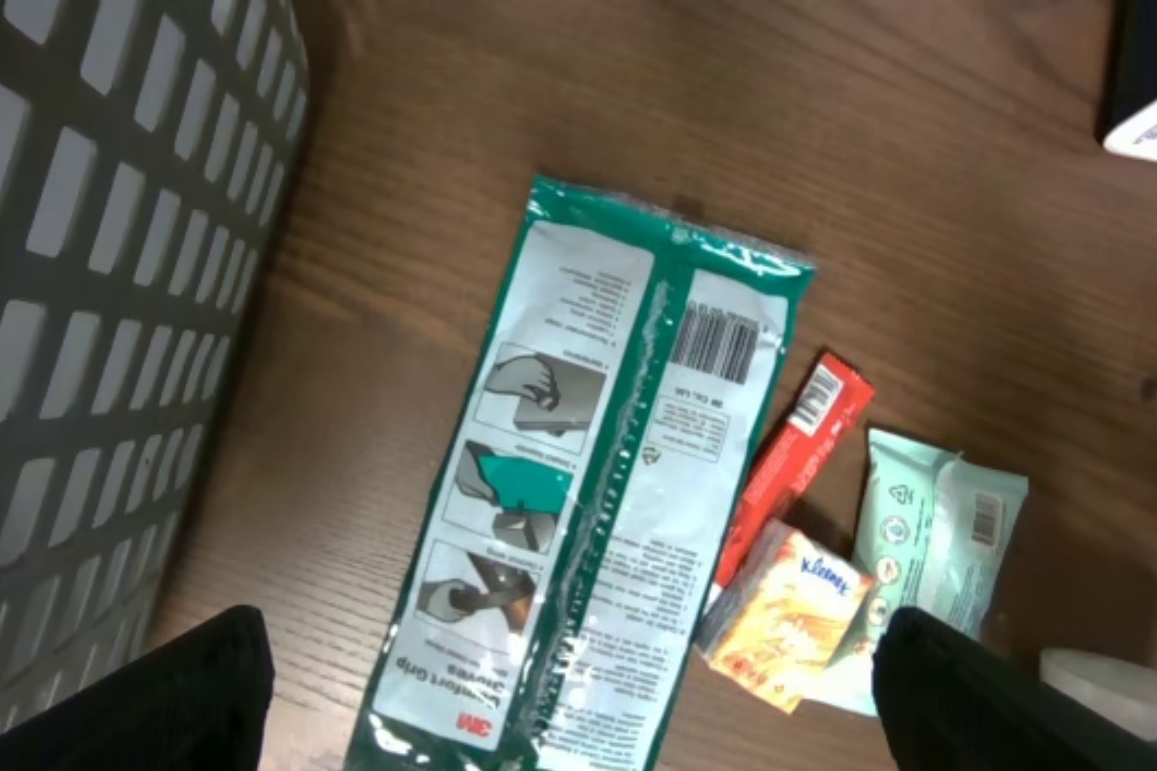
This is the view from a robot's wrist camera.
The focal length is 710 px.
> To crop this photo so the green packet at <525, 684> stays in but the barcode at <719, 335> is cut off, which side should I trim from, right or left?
right
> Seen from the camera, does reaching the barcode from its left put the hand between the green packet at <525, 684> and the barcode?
yes
